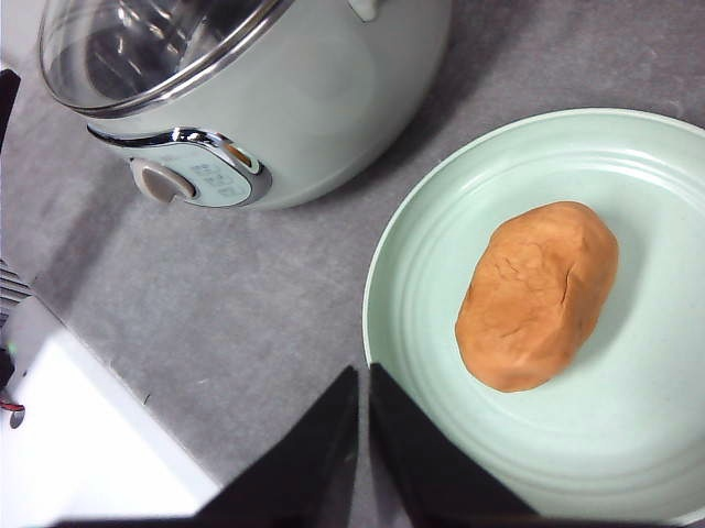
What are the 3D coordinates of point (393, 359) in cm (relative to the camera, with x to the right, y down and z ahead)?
(1.7, 5.2, 26.9)

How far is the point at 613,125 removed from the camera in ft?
0.827

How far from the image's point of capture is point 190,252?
39.9cm

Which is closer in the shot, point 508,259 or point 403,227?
point 508,259

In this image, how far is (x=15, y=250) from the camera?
52.3 cm

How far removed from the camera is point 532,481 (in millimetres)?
224

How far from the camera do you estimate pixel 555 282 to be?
0.205 m

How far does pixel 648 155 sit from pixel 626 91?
0.052 m

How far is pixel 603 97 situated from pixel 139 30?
1.067 feet

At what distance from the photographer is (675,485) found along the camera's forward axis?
0.648 feet

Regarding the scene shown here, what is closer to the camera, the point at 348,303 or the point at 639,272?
the point at 639,272

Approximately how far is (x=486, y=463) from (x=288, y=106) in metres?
0.201

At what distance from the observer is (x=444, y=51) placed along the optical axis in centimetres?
31.4

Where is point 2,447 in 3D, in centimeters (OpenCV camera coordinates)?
(-30.3, 15.6, 41.9)

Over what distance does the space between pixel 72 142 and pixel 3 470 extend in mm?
333

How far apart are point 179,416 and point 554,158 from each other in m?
0.292

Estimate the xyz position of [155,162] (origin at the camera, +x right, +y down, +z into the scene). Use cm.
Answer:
(-11.6, -5.7, 28.3)

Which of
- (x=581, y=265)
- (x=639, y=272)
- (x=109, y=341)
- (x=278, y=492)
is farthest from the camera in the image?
(x=109, y=341)

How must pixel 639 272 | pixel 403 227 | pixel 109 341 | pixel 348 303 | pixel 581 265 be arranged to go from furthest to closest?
1. pixel 109 341
2. pixel 348 303
3. pixel 403 227
4. pixel 639 272
5. pixel 581 265

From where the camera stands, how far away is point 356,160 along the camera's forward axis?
30.4 centimetres

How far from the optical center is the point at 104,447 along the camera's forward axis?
366 millimetres

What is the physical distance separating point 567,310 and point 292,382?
0.178 meters

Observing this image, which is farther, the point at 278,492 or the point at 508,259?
the point at 508,259
